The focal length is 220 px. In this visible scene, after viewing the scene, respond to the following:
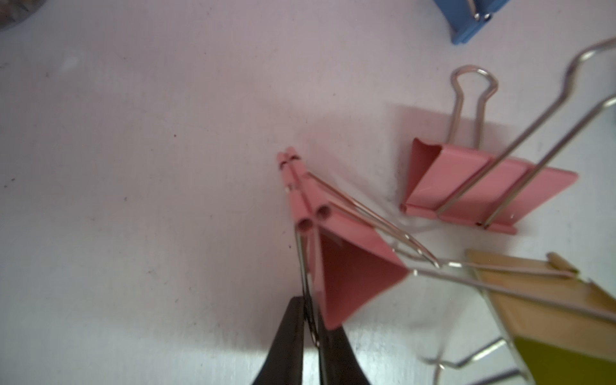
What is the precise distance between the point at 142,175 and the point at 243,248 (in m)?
0.056

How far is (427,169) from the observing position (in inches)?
3.32

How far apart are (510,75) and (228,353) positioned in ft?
0.584

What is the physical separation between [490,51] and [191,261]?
0.544ft

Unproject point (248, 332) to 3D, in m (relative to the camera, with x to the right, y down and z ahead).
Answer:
(-0.028, 0.062, 0.100)

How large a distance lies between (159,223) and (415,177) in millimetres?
115

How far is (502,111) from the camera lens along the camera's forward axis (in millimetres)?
100

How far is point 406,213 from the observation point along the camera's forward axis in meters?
0.096

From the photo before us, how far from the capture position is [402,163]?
0.327ft

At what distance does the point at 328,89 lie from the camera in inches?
3.89

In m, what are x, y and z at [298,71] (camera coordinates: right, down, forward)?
(-0.005, -0.050, 0.099)

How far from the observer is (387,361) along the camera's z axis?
101mm

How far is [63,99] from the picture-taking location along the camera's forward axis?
0.098 m

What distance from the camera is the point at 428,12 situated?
3.93 inches
